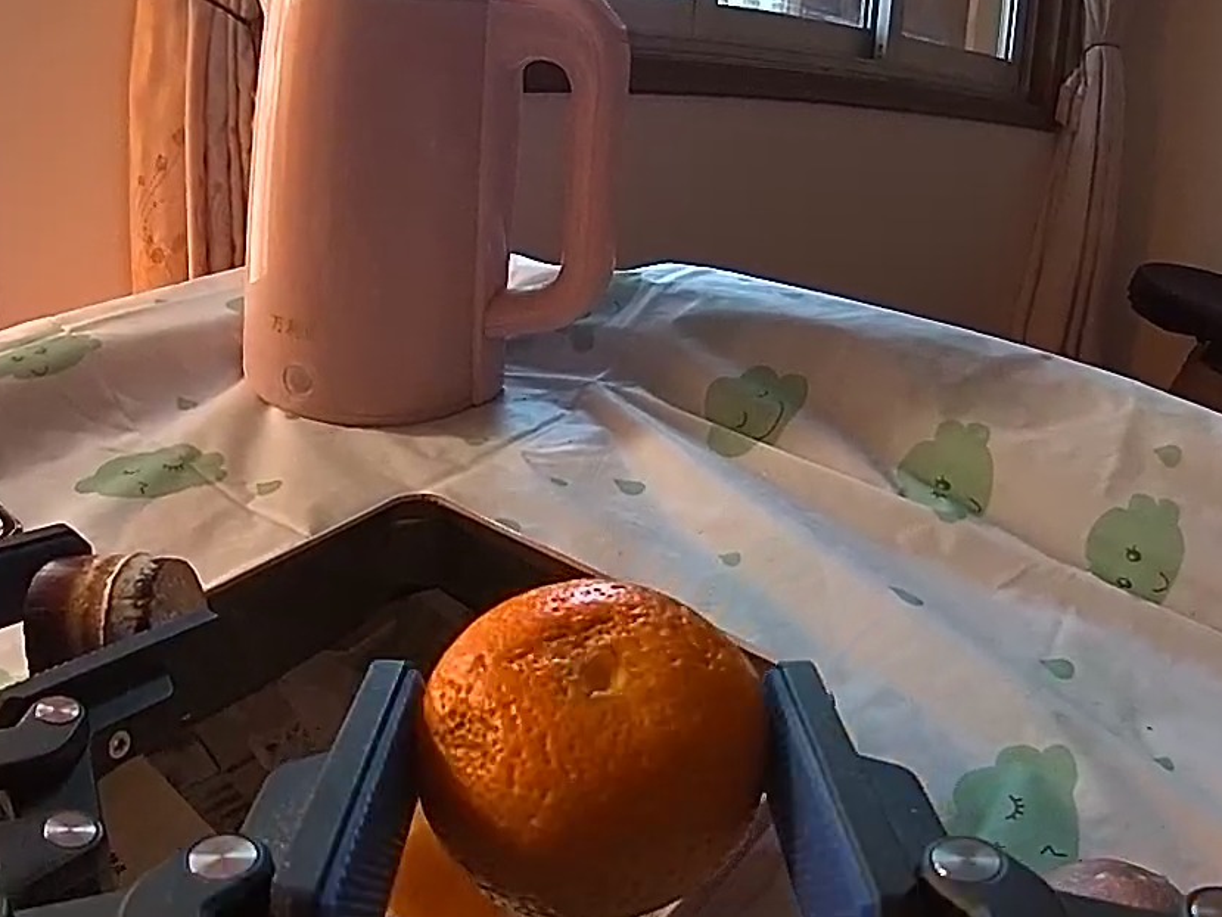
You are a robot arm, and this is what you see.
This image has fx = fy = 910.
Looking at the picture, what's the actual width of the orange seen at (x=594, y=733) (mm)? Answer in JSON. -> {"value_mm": 42}
